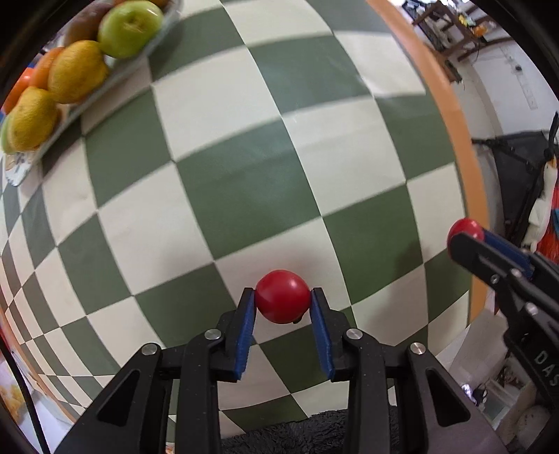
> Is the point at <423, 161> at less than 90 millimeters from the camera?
No.
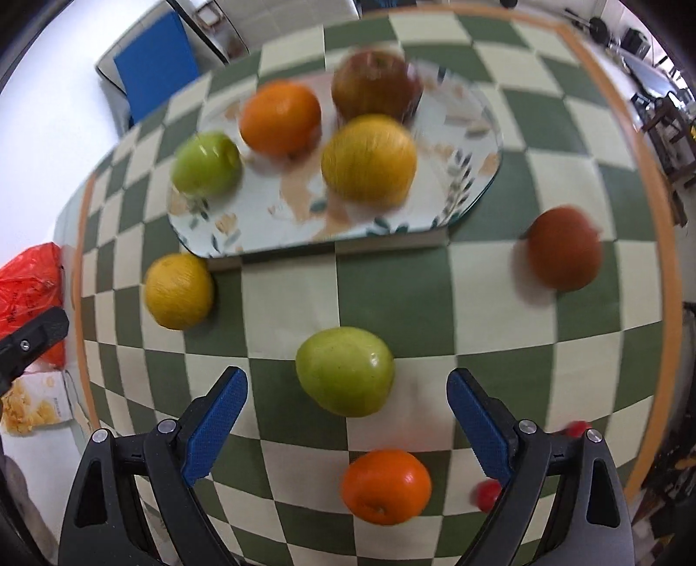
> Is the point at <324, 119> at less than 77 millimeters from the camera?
No.
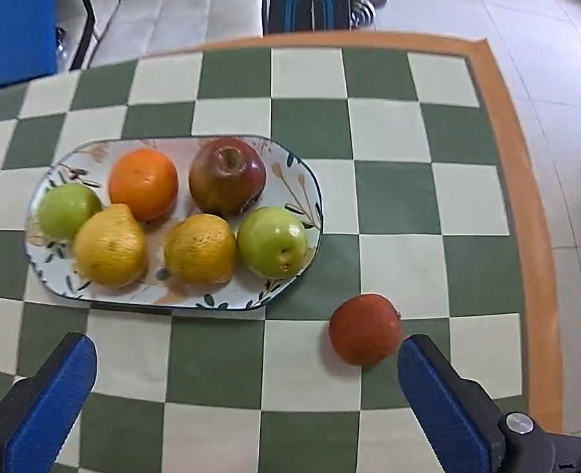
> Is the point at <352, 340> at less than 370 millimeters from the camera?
Yes.
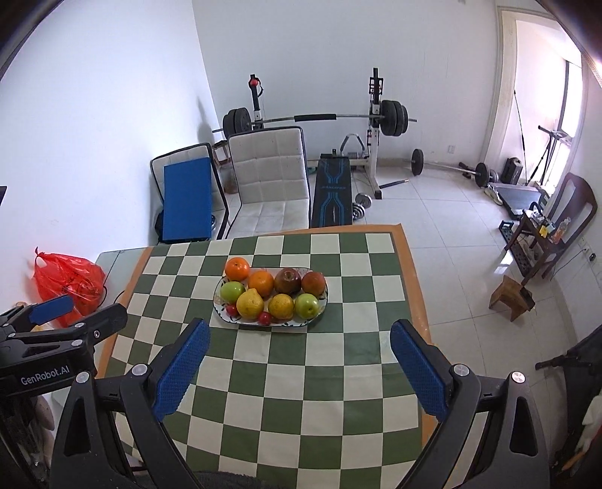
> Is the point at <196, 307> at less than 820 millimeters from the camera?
Yes.
